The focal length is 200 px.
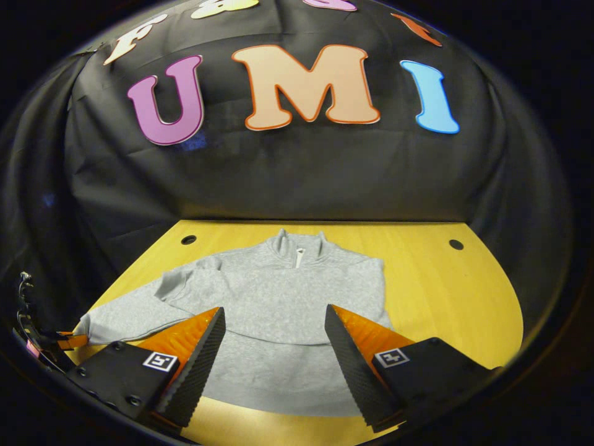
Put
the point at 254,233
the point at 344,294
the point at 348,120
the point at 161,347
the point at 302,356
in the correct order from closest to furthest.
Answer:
the point at 161,347 < the point at 302,356 < the point at 344,294 < the point at 348,120 < the point at 254,233

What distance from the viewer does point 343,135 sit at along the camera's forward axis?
49.5cm

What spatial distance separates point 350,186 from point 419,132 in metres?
0.30

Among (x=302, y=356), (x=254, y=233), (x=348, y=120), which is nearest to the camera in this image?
(x=302, y=356)

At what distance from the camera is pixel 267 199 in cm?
61.6

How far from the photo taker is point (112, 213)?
0.49m

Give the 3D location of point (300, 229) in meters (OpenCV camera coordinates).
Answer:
(0.011, 0.023, 0.617)

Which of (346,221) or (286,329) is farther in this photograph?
(346,221)

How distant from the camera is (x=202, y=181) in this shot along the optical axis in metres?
0.59

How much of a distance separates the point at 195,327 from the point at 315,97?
58.4 cm

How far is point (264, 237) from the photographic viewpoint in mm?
590

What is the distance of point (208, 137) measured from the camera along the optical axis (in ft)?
1.64

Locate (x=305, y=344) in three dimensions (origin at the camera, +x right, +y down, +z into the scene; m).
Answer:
(0.021, 0.220, 0.265)

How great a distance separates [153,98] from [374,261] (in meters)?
0.79

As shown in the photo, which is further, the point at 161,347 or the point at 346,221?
the point at 346,221

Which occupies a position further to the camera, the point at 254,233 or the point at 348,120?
the point at 254,233

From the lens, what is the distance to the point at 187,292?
0.38 metres

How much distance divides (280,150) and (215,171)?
0.723 feet

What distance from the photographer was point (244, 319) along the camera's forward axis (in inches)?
12.43

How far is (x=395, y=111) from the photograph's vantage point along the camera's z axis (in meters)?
0.44

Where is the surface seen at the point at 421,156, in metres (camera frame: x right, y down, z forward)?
(0.386, -0.229, 0.488)

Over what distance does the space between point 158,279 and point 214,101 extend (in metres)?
0.57

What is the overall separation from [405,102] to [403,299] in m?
0.59
